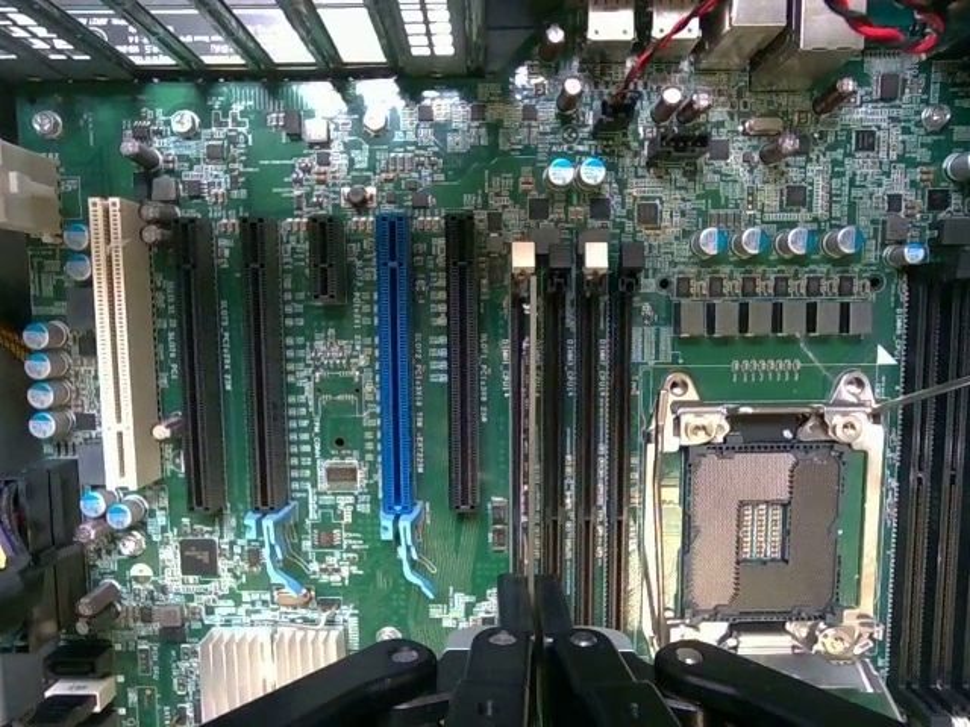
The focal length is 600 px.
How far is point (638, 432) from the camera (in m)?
0.190
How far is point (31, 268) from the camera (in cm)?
18.5
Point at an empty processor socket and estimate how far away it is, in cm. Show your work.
Pixel: (763, 523)
Opposite edges: (761, 618), (764, 445)
Apparent size = sqrt((764 - 761)**2 + (618 - 445)**2) = 173 px
True size ~ 5.7 cm
Depth = focal length * true size / apparent size = 600 * 5.7 / 173 = 19.8 cm
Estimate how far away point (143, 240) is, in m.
0.175
